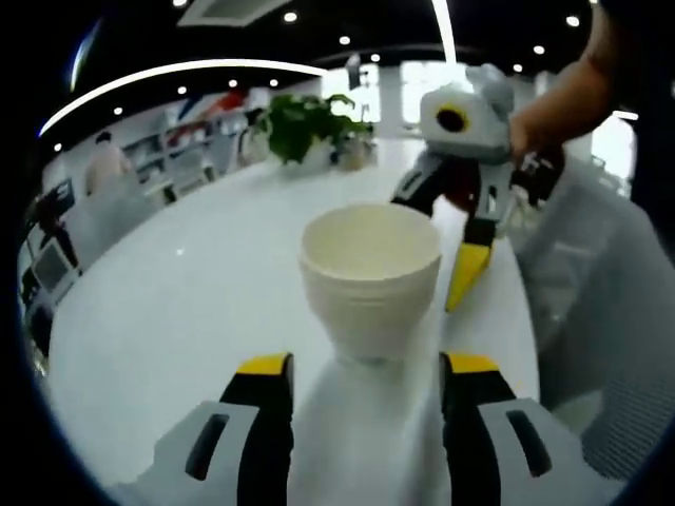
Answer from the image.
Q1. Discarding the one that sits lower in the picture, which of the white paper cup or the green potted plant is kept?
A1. The green potted plant.

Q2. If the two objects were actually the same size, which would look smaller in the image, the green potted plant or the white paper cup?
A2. The green potted plant.

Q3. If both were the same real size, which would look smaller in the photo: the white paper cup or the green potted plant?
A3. The green potted plant.

